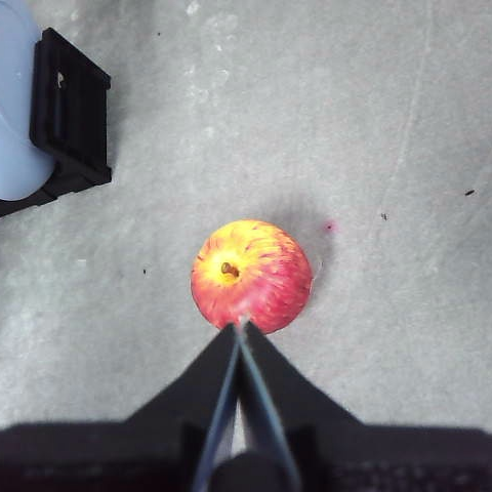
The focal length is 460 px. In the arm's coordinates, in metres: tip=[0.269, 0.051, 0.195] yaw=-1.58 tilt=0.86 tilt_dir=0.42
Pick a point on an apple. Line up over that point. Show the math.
Apple: pixel (250, 274)
Going straight down, the gripper lands at: (366, 389)
Error right in the picture ~ -0.049 m
Error up in the picture ~ 0.061 m
Picture right, in the arm's axes = (cos(yaw), sin(yaw)) = (cos(-1.58), sin(-1.58)) = (-0.009, -1.000)
Picture up, in the arm's axes = (-sin(yaw), cos(yaw)) = (1.000, -0.009)
Move = error right * picture right + error up * picture up = -0.049 * (-0.009, -1.000) + 0.061 * (1.000, -0.009) = (0.061, 0.048) m
Goal = tip + move = (0.269, 0.051) + (0.061, 0.048) = (0.330, 0.099) m
Distance to move = sqrt(0.061**2 + 0.048**2) = 0.078 m
Lined up to begin with (within 0.02 m)? 0.078 >= 0.02, so no
